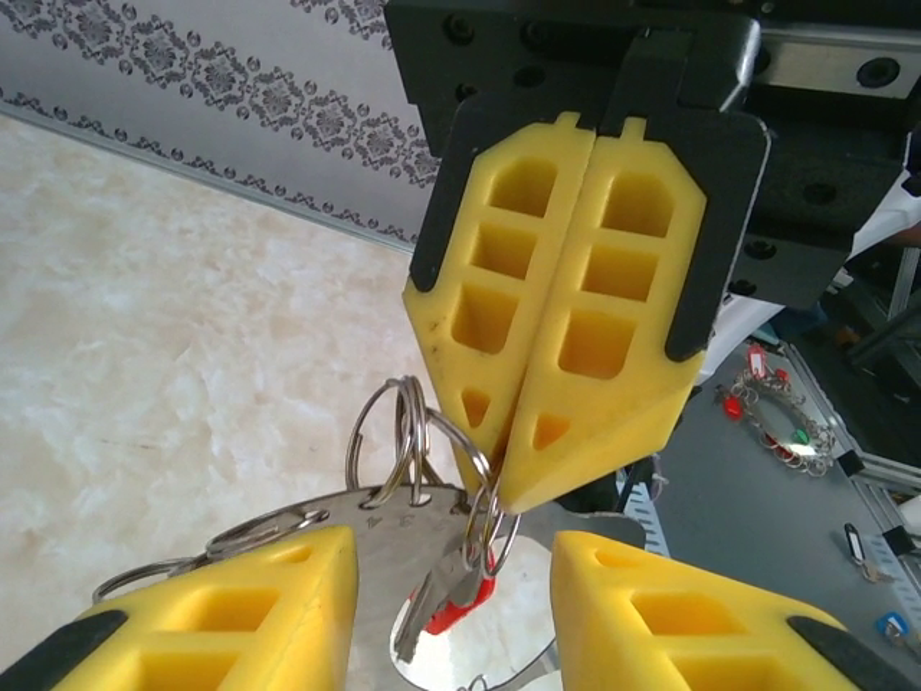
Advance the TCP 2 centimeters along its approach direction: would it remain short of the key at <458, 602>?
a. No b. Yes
a.
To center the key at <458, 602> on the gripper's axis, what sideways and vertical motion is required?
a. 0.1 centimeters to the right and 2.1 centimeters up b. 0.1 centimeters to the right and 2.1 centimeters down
b.
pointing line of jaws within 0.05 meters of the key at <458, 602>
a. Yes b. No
a.
